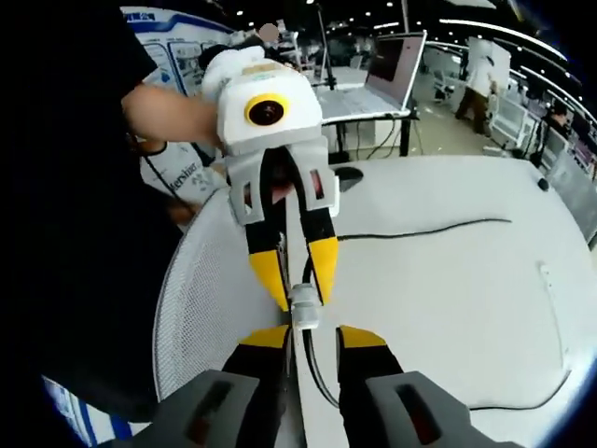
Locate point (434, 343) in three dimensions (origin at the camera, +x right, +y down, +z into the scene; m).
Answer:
(0.191, 0.167, 0.215)

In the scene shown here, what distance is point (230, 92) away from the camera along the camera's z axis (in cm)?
8.5

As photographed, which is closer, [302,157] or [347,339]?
[347,339]

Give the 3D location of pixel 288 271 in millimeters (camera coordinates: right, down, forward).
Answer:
(-32, 70, 348)

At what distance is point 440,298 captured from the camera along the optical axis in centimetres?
25.6

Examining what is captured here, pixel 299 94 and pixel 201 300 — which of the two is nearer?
pixel 299 94

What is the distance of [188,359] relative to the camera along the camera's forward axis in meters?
0.159

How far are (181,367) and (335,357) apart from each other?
0.670ft

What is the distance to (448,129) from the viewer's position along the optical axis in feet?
6.694

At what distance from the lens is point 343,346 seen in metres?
0.079

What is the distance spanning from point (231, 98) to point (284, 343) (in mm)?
133

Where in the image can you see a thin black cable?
[312,359]

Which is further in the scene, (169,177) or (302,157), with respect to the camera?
(169,177)

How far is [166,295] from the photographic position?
7.21 inches

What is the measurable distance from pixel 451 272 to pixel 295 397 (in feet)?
1.073

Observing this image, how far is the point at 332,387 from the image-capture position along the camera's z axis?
21.1cm

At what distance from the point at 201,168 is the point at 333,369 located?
815mm

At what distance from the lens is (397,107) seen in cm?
39.0
